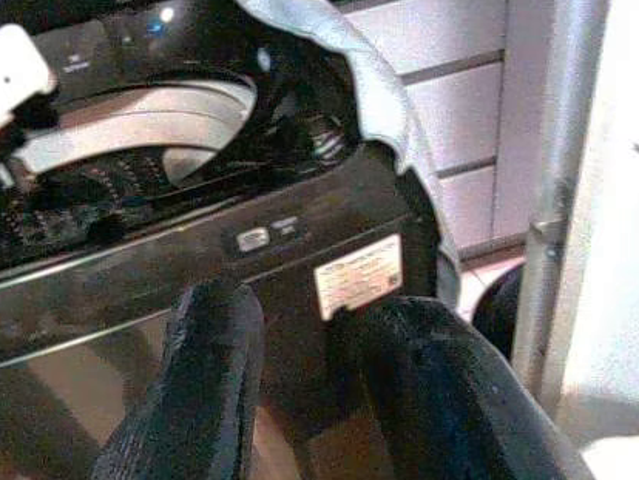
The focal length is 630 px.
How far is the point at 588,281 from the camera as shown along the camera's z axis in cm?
36.3

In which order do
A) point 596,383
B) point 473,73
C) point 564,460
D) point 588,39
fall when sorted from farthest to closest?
point 473,73 → point 596,383 → point 588,39 → point 564,460

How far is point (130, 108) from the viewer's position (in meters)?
0.719

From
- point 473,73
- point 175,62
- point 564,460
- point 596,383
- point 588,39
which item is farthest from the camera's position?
point 473,73

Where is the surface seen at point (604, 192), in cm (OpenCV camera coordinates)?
(14.4, -2.4, 33.1)

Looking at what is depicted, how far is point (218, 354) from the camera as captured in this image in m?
0.075

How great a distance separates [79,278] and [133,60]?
15.36 inches

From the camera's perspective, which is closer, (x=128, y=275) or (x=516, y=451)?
(x=516, y=451)

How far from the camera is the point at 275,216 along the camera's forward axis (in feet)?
1.205

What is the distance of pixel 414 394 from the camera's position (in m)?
0.077

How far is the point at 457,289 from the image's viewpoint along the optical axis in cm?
43.9

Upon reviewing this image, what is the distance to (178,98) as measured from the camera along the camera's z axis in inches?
28.10

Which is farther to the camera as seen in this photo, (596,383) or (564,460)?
(596,383)

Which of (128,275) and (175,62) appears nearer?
(128,275)

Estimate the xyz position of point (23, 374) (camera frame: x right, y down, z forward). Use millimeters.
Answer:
(-178, 81, 357)

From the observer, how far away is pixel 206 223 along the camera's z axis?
35.4 centimetres

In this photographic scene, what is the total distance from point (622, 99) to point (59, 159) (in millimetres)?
638

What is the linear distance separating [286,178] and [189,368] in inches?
11.96

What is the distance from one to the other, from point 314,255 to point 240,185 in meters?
0.062

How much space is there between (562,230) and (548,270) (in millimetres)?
31

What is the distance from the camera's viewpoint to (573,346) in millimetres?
398

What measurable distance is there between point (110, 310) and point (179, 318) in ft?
0.953

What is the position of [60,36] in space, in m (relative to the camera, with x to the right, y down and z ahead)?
(-0.268, -0.210, 0.634)
